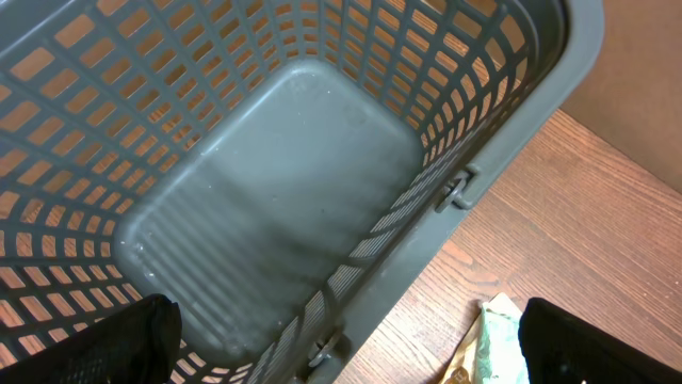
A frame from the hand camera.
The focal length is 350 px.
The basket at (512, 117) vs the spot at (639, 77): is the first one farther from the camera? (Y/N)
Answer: N
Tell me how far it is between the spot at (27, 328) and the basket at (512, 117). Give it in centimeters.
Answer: Just about 32.1 cm.
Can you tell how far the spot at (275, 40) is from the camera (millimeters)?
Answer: I'd estimate 410 mm.
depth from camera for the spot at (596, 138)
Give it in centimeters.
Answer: Roughly 48.6 cm.
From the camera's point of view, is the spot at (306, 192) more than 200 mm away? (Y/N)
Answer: Y
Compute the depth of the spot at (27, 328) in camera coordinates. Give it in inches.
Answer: Roughly 9.0 in from the viewpoint.
